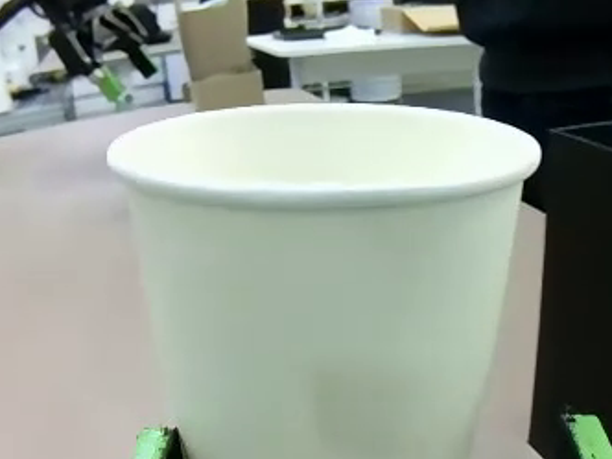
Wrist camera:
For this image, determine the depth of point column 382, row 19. ~225.7 centimetres.
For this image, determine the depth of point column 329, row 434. ~10.3 centimetres.
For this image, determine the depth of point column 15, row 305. ~46.8 centimetres.
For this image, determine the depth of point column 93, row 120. ~111.0 centimetres.
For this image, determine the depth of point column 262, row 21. ~442.7 centimetres.
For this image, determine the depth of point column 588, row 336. ~22.6 centimetres.
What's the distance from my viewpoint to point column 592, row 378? ~22.8 centimetres.
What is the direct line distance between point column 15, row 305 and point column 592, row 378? ~40.1 centimetres.
